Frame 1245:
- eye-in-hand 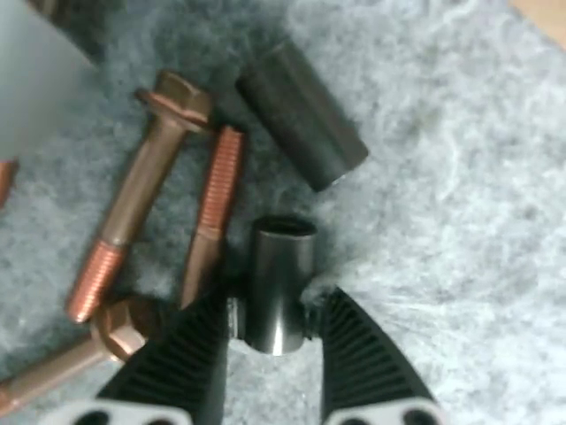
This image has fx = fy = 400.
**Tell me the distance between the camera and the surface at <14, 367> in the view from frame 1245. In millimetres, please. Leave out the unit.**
126

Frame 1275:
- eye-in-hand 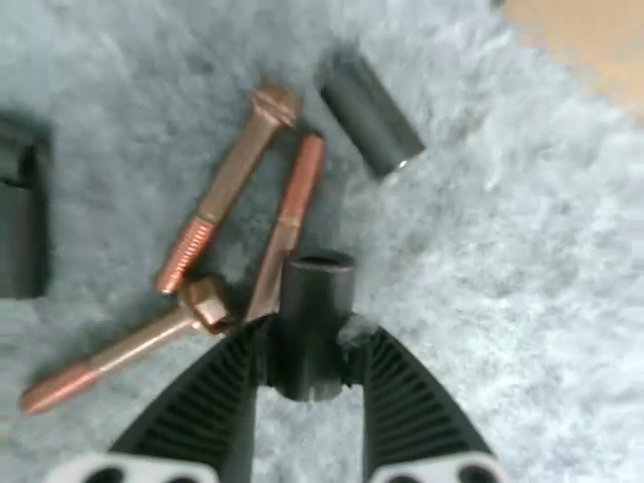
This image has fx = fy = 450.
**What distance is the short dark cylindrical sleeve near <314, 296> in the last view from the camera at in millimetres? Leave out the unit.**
105

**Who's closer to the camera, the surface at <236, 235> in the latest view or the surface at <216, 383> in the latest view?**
surface at <216, 383> in the latest view

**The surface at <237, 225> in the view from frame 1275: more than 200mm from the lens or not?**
no

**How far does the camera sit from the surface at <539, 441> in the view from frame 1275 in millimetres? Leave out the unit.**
158

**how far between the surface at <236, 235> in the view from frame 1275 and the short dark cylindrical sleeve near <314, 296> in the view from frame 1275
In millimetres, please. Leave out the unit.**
58

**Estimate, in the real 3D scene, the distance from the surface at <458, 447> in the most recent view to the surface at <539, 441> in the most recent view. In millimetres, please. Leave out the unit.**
98

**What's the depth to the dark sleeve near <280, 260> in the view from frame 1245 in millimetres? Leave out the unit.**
103

